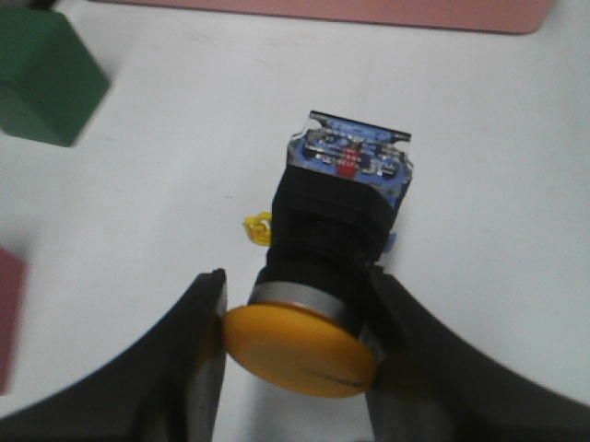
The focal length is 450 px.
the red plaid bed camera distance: red plaid bed not visible
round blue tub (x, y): round blue tub not visible
measured depth of the point at 280,284: 10.4 centimetres
the point at 435,306 depth from viewpoint: 18.4 centimetres
yellow-orange cap in view: yes
